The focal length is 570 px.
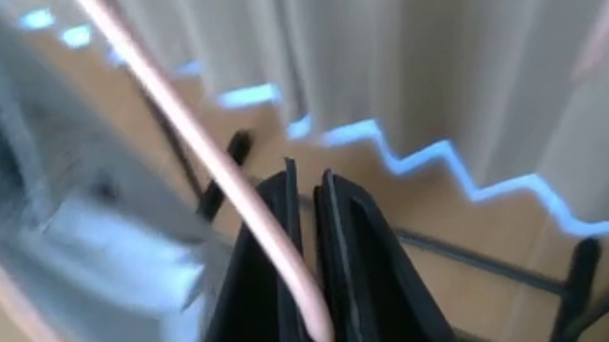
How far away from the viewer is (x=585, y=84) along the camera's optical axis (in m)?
0.862

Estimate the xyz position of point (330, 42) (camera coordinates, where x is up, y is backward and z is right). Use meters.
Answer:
(0.214, -0.982, 0.042)

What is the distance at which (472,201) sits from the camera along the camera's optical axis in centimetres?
116.4

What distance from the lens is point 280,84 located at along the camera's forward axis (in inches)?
45.12

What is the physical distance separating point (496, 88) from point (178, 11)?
1.945ft

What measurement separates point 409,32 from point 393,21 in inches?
1.16

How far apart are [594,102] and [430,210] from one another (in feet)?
1.245

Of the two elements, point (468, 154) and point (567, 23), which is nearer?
point (567, 23)

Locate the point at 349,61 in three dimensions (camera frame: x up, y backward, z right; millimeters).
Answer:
(190, -1027, 78)

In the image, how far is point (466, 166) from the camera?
117.7 cm

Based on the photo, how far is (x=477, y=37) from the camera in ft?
2.889

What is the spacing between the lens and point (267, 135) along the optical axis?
1.286 meters

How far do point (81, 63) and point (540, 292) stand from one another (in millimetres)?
1175

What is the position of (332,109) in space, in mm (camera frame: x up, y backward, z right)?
(121, -1154, 54)

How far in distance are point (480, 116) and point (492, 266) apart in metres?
0.284

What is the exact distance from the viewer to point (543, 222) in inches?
44.21

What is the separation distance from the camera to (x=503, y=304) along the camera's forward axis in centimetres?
106.1

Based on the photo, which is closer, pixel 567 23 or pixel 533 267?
pixel 567 23

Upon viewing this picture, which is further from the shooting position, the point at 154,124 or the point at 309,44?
the point at 154,124

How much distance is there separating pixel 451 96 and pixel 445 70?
2.96 inches

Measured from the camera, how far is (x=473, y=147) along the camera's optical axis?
1138 millimetres
